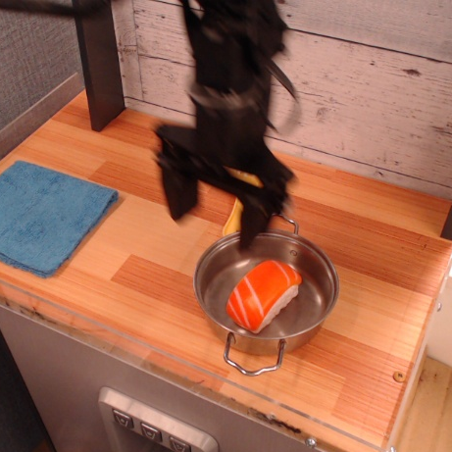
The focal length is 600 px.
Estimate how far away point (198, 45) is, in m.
0.324
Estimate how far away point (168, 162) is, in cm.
39.2
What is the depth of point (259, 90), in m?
0.354
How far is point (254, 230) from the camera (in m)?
0.380
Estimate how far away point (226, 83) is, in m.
0.330
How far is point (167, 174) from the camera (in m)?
0.399
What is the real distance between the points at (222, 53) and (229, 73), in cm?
1.1
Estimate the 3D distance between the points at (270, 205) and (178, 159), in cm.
7.2
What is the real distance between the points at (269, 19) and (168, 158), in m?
0.118
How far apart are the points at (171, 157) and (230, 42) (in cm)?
10.2
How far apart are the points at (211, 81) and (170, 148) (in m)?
0.074
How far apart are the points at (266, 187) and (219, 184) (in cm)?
3.6
